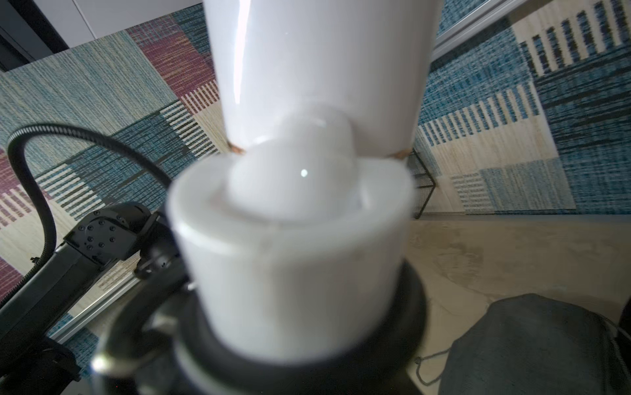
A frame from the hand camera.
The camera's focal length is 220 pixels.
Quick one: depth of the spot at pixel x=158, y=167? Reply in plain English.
Roughly 67.3 centimetres.

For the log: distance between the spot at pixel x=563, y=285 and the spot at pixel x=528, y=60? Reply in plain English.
Roughly 34.1 centimetres in a straight line.

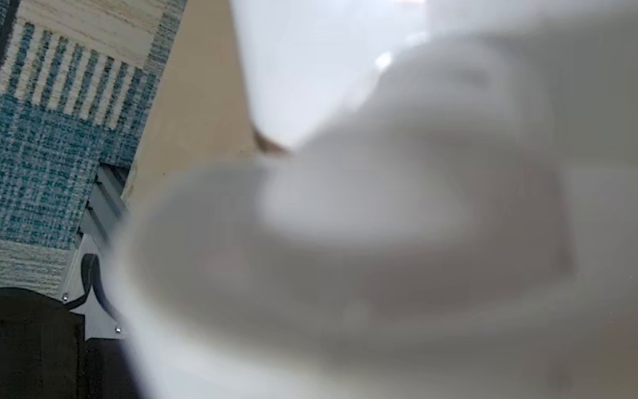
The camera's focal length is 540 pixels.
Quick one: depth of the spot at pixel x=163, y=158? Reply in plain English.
Roughly 56.9 centimetres.

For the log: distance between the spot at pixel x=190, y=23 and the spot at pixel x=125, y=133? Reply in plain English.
Roughly 17.6 centimetres in a straight line.

